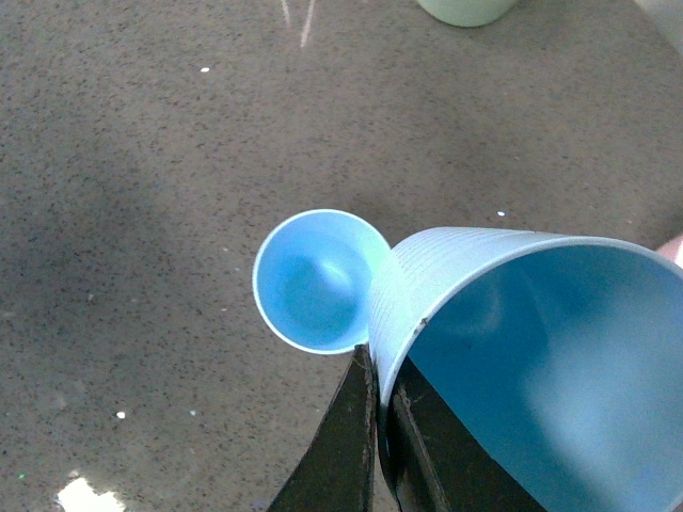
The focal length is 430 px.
Query: Check: pixel (638, 36) nearer than 77 cm to camera? (yes/no)
Result: yes
Query: Which has more distance from the camera: pixel (232, 139) or pixel (189, 457)?
Result: pixel (232, 139)
Query: Less than 16 cm from the camera: is that where pixel (155, 331) is? (yes/no)
Result: no
Query: What is the depth value of pixel (184, 280) in centimeters?
Result: approximately 28.3 cm
Query: Between pixel (184, 280) and pixel (155, 331), how far is it in centimeters?
Result: approximately 3.7 cm
Query: I want to know how far pixel (32, 383) is from the camera. Answer in centimeters.
Result: approximately 25.8 cm
